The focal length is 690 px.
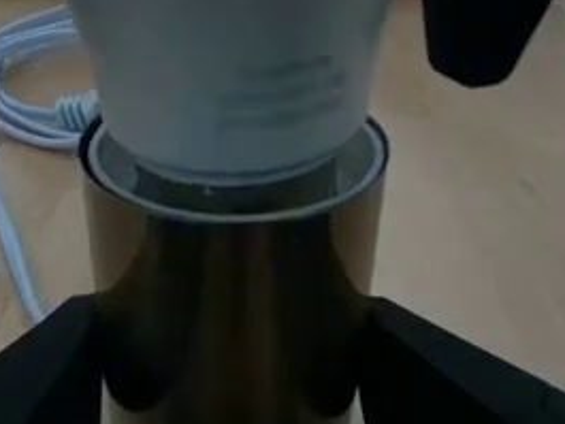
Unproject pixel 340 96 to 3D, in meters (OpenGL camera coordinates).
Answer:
(0.006, 0.012, -0.073)

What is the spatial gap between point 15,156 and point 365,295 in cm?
18.3

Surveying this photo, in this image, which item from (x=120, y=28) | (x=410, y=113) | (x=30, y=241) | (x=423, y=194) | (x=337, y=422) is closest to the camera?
(x=120, y=28)

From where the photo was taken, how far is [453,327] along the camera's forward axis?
17.7 cm

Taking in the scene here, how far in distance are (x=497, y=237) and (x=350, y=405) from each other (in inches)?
4.54

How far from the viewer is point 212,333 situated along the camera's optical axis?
0.278 ft

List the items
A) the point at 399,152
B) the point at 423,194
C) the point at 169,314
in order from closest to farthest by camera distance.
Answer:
1. the point at 169,314
2. the point at 423,194
3. the point at 399,152

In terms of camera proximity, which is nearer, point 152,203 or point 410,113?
point 152,203

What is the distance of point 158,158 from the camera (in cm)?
7.4

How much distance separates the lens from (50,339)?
0.271ft

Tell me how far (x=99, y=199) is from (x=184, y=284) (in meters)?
0.014

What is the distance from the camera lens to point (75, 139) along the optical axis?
0.806ft

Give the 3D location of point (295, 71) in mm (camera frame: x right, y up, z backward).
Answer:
(1, 13, -67)

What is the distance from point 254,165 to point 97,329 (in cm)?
3.7

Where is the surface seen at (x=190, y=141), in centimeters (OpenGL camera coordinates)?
(-1.0, 0.7, -7.1)

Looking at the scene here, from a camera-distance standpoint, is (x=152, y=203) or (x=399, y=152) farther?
(x=399, y=152)

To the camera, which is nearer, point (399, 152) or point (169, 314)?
point (169, 314)

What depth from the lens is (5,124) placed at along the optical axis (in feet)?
0.832

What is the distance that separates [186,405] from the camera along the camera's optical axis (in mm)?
93

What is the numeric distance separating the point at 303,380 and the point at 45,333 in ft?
0.113

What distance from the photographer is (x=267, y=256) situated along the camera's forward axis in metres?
0.078

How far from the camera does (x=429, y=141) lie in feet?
0.848

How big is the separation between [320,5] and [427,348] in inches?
1.80
